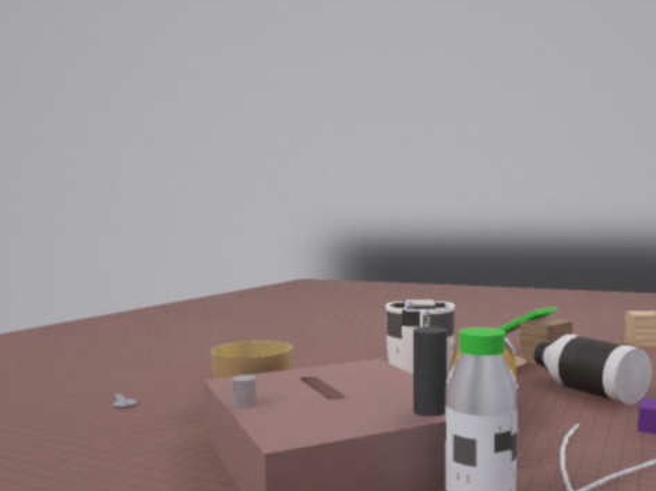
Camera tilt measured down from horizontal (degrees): 3
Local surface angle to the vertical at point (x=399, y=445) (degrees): 0
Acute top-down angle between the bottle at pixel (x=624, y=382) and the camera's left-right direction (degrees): 63
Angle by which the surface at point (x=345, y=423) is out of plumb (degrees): 90
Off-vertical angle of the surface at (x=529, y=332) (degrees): 1
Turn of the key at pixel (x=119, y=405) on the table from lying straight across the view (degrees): 62
